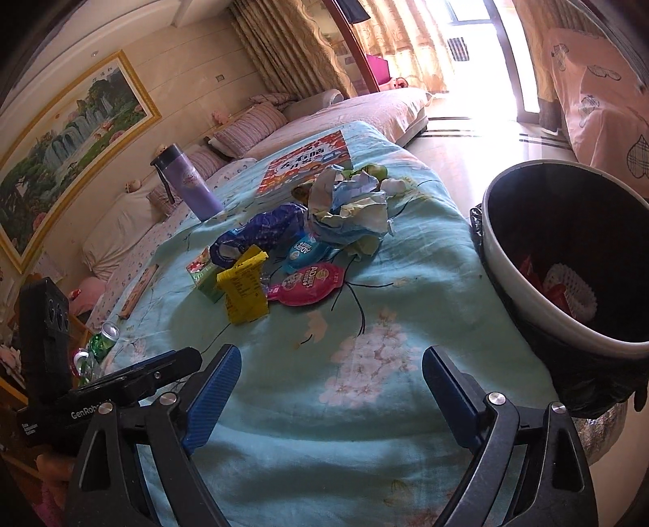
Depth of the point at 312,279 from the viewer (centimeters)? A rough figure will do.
21 cm.
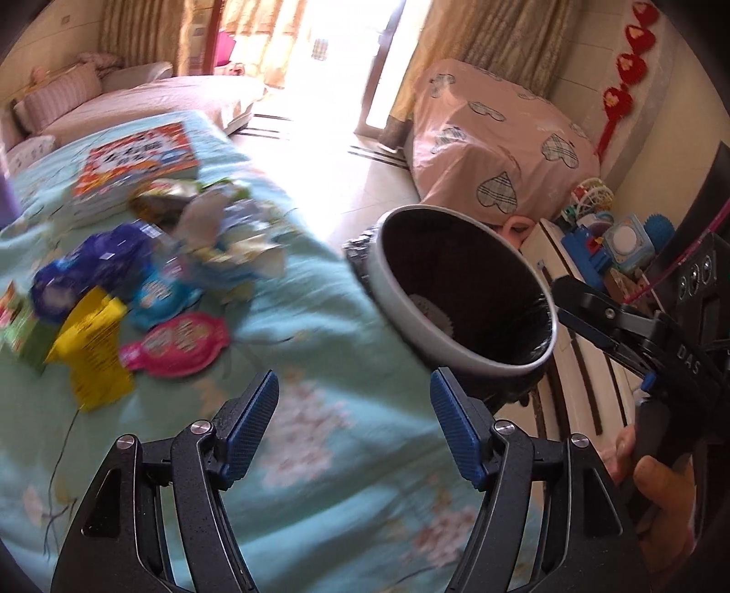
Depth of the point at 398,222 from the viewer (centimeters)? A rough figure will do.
28 cm.
